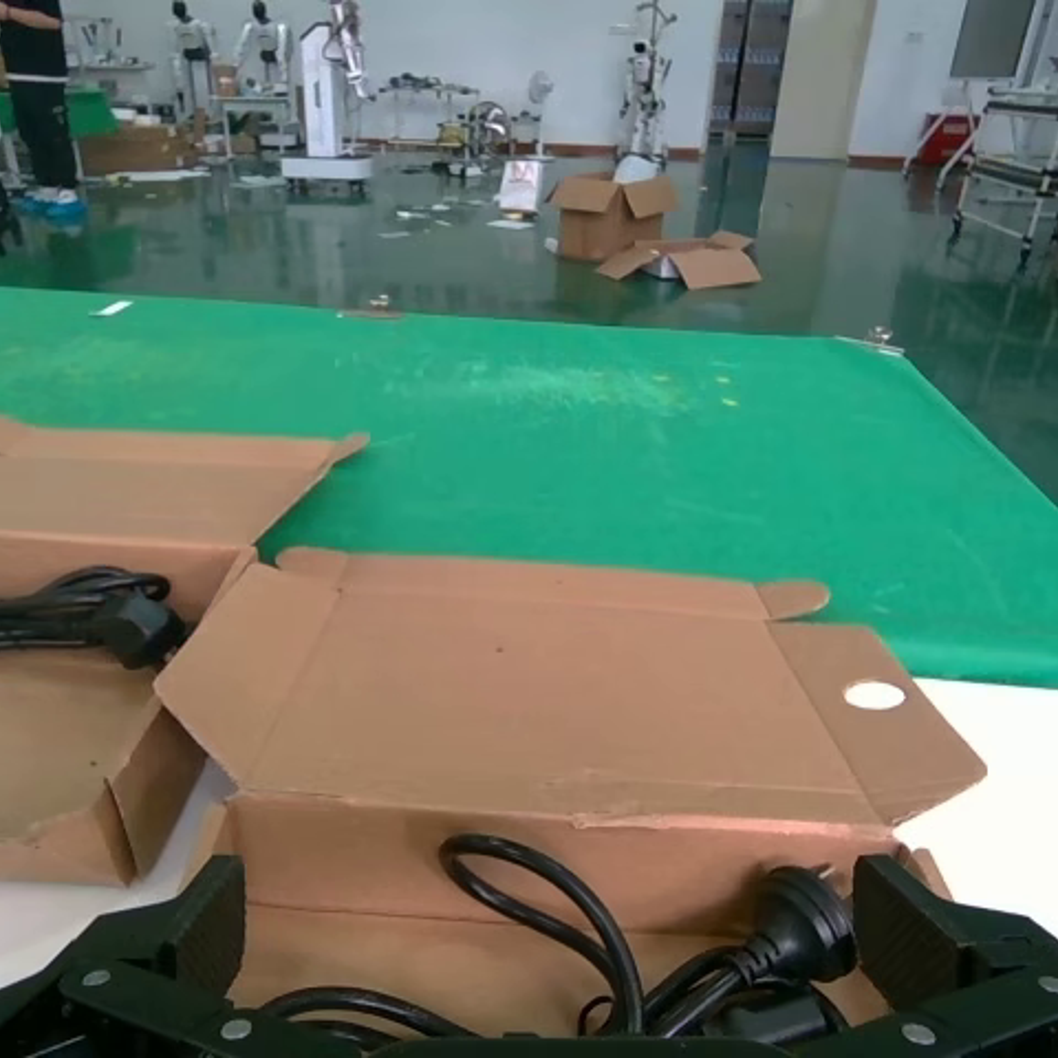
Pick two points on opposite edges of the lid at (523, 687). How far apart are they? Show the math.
Real size ≈ 31.5 cm
Endpoints: (167, 668), (933, 710)
Size in pixels = √((933 − 167)² + (710 − 668)²) = 767 px
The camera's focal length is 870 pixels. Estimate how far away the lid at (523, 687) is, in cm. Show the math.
Distance = focal length × real size ÷ size in pixels = 870 × 31.5 ÷ 767 = 35.7 cm
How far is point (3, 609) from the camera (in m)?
0.442
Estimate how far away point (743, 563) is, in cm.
52.0
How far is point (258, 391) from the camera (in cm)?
75.1
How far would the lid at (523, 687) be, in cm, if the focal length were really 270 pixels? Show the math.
Distance = focal length × real size ÷ size in pixels = 270 × 31.5 ÷ 767 = 11.1 cm
